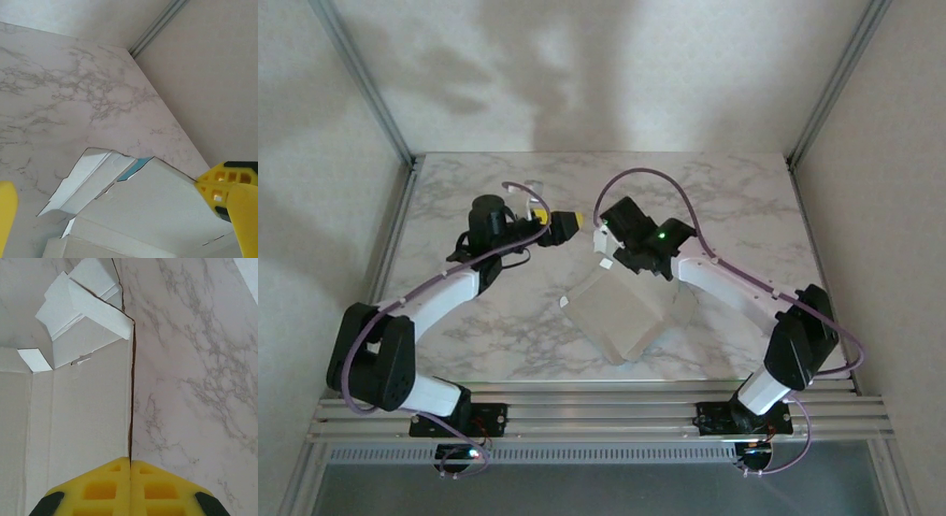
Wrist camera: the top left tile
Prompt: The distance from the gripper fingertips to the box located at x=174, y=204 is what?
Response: 17.9 centimeters

